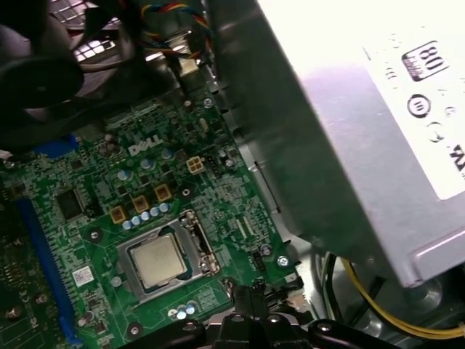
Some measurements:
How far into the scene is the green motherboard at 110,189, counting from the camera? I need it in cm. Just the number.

21.8

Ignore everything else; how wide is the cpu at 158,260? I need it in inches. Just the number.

1.3

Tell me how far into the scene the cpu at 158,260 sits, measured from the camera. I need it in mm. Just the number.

206

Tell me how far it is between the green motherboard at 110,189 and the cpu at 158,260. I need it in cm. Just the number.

6.5

